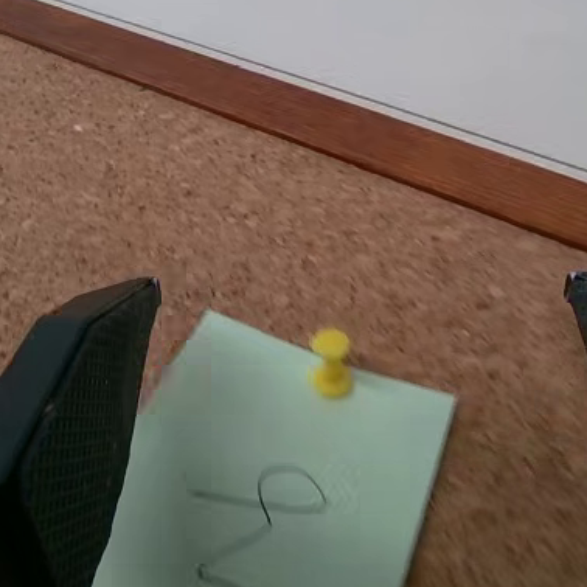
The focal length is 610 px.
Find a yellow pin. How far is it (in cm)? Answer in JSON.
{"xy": [329, 361], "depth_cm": 11.1}
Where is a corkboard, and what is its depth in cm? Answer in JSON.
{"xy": [482, 489], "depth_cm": 9.9}
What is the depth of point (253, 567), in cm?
9.2
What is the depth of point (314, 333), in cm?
11.9
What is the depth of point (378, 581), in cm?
9.0
